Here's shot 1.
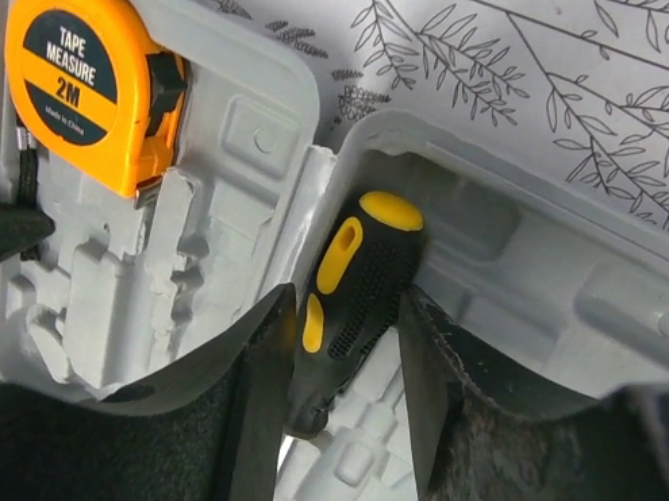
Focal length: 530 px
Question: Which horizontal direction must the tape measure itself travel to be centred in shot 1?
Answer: right

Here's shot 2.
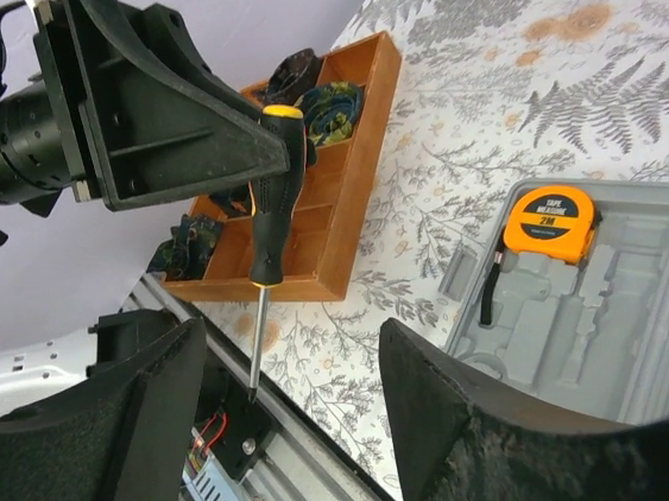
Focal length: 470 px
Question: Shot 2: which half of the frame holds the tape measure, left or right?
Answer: right

